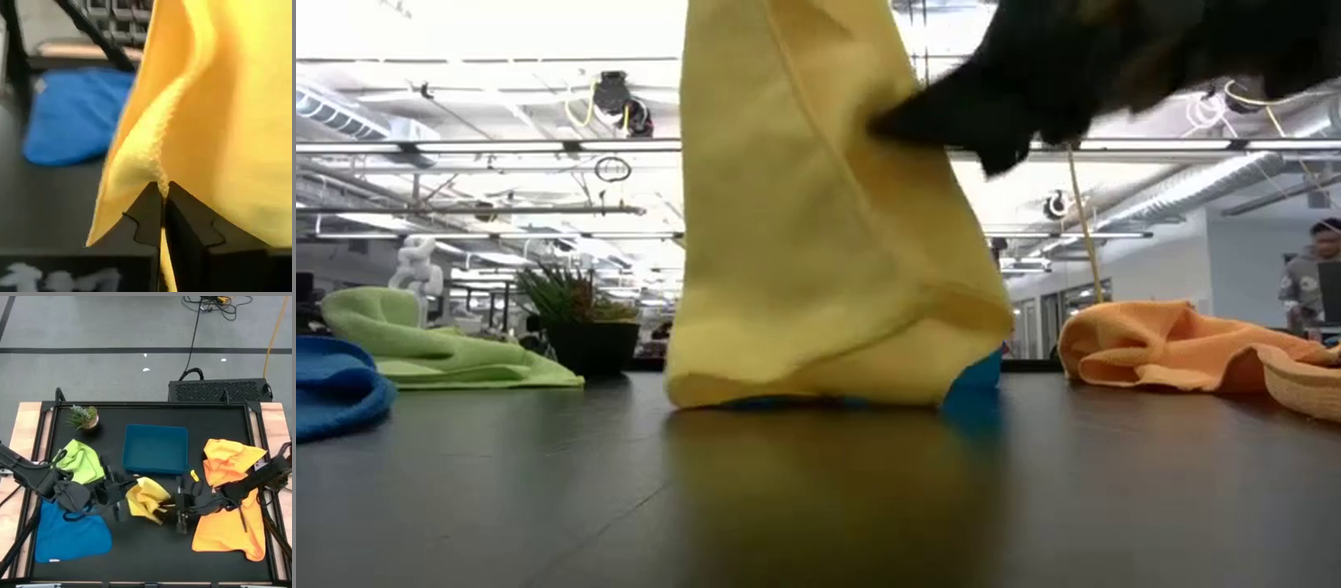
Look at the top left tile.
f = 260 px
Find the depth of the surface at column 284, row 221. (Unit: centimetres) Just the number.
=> 12.8
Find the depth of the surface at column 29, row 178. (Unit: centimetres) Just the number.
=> 28.6
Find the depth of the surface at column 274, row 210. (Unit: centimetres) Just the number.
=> 12.9
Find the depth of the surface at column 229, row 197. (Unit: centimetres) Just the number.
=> 13.4
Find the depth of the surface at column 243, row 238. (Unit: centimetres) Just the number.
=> 6.3
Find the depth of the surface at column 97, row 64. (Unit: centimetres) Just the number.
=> 52.4
